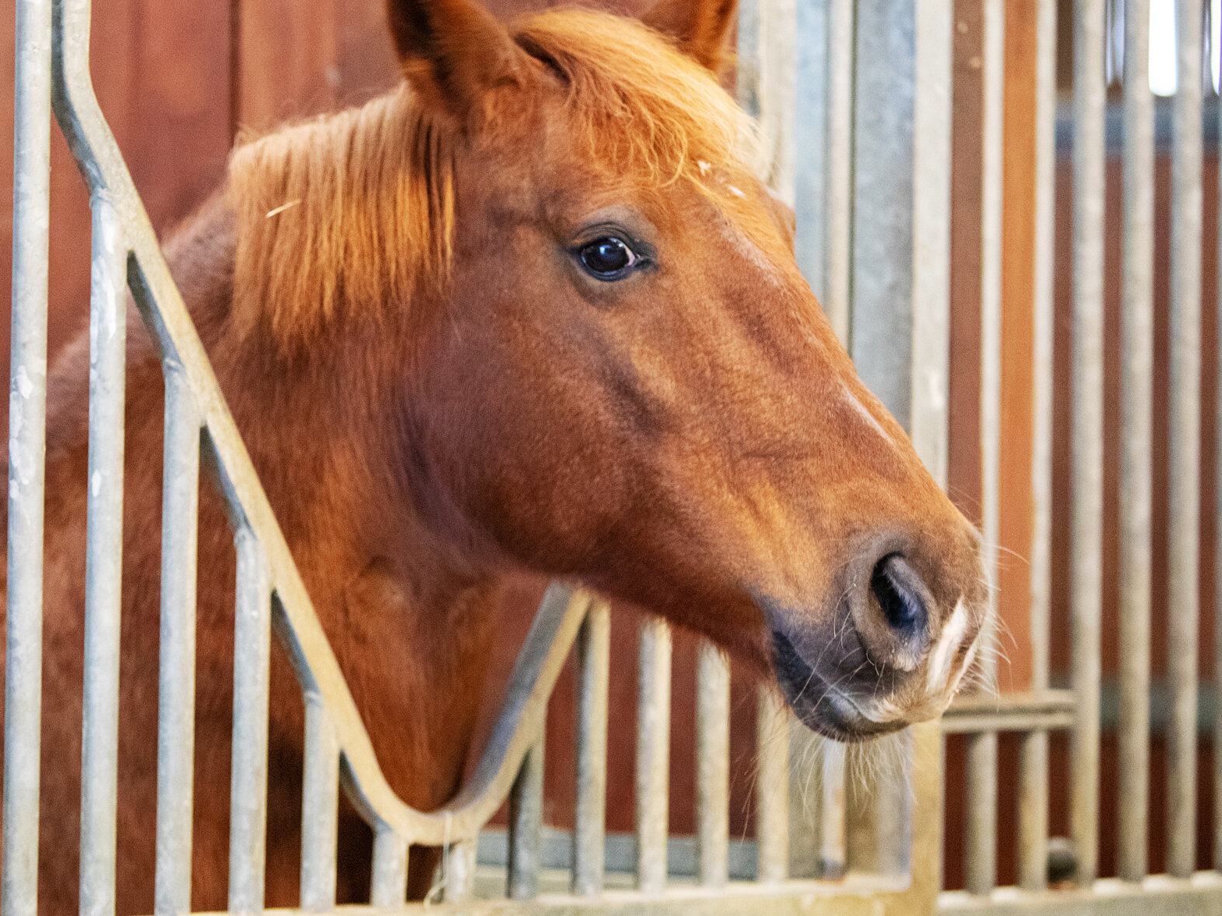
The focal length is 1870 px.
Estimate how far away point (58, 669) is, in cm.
150.2
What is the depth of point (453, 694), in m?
1.579
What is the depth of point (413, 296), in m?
1.497
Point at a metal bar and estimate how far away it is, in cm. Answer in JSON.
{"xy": [250, 727], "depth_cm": 137.2}
